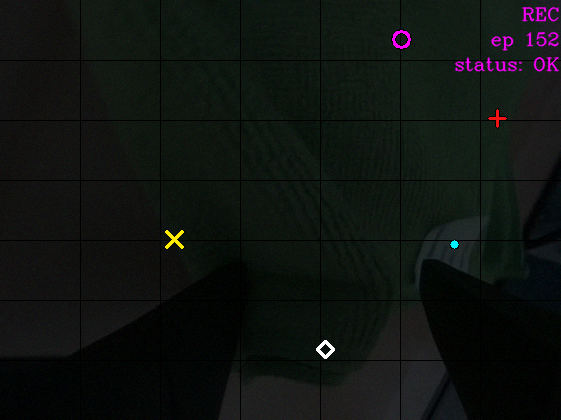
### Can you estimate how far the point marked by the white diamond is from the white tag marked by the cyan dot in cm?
6.9

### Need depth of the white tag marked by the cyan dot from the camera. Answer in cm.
13.6

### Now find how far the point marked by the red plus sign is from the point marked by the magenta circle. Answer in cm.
6.3

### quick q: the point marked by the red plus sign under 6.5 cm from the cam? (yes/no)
No.

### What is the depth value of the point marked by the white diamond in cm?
9.7

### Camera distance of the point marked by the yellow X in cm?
9.7

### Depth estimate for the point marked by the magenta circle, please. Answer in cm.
10.6

